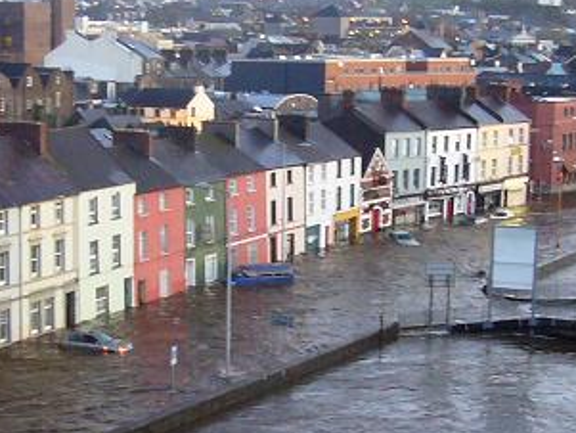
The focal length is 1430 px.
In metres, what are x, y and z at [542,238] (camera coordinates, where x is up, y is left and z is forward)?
(-0.95, -11.01, 61.60)

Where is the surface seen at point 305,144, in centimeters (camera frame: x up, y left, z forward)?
(282, -68, 5648)

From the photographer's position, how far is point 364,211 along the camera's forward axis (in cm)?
6023

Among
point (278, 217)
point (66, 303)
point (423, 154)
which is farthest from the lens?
point (423, 154)

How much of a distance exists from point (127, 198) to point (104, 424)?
13.8m

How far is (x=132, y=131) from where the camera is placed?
46389 mm

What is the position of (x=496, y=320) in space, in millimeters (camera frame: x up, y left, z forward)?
(-3138, -6285, 42835)

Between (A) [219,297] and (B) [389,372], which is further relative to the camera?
(A) [219,297]

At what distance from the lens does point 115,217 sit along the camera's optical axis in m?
41.9

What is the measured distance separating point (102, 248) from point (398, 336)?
891 centimetres

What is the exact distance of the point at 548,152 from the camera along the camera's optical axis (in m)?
77.7

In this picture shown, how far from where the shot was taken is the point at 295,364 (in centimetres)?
3551

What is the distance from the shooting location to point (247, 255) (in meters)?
50.6

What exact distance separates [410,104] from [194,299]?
25889 mm

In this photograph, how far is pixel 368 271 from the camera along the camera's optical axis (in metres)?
51.5

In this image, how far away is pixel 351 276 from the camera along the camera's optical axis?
50.2 metres

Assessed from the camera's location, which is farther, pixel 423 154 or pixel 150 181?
pixel 423 154

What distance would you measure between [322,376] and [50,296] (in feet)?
26.3

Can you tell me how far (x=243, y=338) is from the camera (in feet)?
128

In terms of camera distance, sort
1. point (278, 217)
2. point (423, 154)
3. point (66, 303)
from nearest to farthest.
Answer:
point (66, 303), point (278, 217), point (423, 154)

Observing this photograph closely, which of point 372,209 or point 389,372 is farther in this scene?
point 372,209

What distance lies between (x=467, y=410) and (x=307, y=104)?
158ft

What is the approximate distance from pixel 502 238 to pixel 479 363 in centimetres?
691
